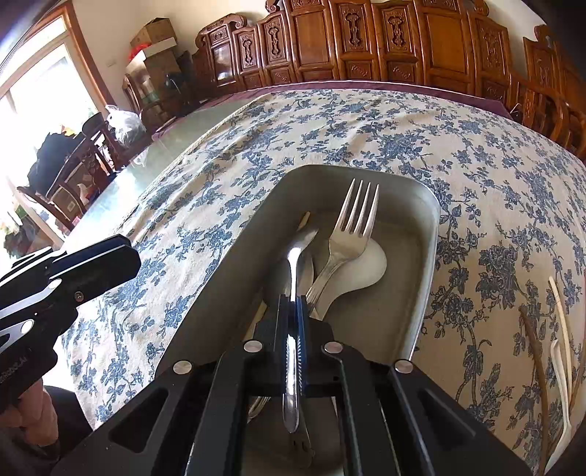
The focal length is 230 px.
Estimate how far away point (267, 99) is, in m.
0.514
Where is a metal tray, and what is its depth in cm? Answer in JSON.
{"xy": [379, 319], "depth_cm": 14.5}
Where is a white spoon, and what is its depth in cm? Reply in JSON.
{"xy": [363, 271], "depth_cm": 14.8}
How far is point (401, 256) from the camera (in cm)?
16.8
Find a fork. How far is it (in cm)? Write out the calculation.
Pixel: (347, 243)
Opposite edges: (328, 243), (360, 255)
Size in pixels = √((360 − 328)² + (255 − 243)²) = 34 px
True size ≈ 2.4 cm
Depth = focal length × true size / size in pixels = 230 × 2.4 / 34 = 16.2 cm
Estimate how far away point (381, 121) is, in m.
0.308
